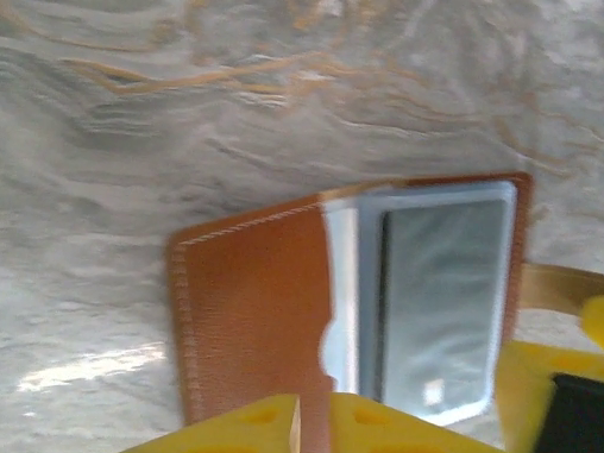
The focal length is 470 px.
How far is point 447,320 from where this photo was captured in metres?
0.176

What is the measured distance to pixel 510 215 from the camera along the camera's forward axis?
0.184 meters

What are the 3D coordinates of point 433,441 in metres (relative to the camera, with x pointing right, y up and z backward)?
(0.020, -0.032, -0.068)

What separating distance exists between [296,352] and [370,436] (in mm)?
96

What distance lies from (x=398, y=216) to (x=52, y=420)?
13.1 cm

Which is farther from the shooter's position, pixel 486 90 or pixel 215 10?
pixel 486 90

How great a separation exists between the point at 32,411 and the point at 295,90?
13.1 centimetres

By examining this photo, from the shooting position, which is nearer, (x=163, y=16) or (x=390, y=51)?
(x=163, y=16)

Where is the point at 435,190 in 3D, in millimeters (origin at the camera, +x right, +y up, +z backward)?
(48, 13, -169)

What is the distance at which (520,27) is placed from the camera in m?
0.174

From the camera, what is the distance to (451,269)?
6.73 inches

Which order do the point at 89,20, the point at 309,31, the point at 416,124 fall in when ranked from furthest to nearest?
the point at 416,124 → the point at 309,31 → the point at 89,20

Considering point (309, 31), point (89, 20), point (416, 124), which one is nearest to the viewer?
point (89, 20)

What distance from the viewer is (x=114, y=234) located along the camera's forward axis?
141 mm

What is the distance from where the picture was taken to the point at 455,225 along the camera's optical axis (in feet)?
0.549

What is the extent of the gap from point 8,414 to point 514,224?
192mm

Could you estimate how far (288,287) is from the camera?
15.8 cm

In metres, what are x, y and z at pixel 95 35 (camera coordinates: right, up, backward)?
(-0.055, 0.051, -0.127)

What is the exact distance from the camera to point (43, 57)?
12.4 cm

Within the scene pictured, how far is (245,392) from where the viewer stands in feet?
0.534

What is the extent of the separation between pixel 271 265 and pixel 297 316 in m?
0.021

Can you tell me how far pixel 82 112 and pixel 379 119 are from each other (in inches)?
3.69

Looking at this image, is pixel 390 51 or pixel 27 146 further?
pixel 390 51
